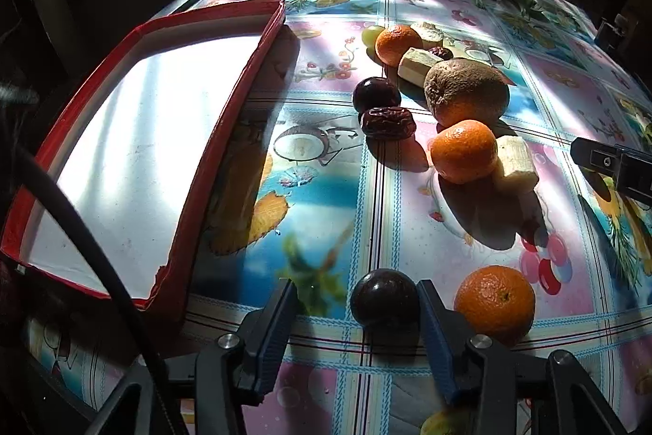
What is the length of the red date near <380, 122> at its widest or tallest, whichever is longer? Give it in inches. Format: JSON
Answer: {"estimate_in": 1.2}
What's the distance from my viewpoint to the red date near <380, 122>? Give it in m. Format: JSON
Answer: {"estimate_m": 0.158}
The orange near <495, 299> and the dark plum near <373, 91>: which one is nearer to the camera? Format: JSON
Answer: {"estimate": "orange"}
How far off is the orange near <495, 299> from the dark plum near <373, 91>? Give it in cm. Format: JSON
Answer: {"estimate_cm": 13.3}
